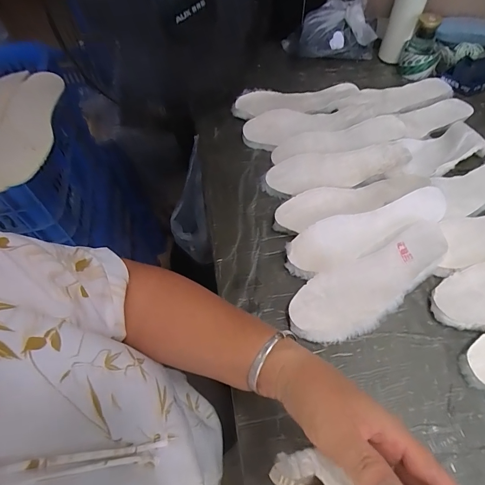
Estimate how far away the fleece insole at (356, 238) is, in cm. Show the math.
Edges: (285, 263), (444, 197)
True size ≈ 27.0 cm
Size in the image = √((444 − 285)² + (263 − 197)²) = 172 px
Focal length ≈ 350 px
Depth = focal length × true size / size in the image = 350 × 27.0 / 172 = 54.9 cm
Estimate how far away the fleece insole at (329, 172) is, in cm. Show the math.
Edges: (265, 178), (411, 157)
True size ≈ 26.7 cm
Size in the image = √((411 − 265)² + (178 − 157)²) = 148 px
Depth = focal length × true size / size in the image = 350 × 26.7 / 148 = 63.1 cm
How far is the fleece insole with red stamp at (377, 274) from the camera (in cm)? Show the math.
Edges: (290, 329), (447, 248)
True size ≈ 25.3 cm
Size in the image = √((447 − 290)² + (329 − 248)²) = 177 px
Depth = focal length × true size / size in the image = 350 × 25.3 / 177 = 50.0 cm
